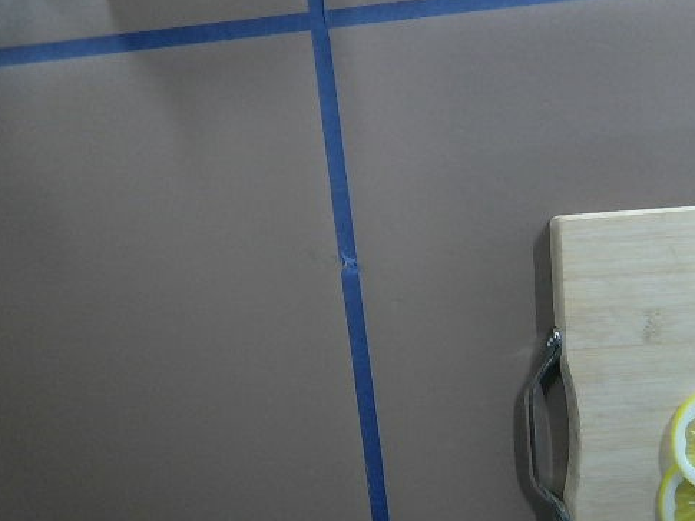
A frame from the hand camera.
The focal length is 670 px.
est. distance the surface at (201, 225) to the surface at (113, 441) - 13.3 cm
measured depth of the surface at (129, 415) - 38.5 cm
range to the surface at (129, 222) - 37.9 cm
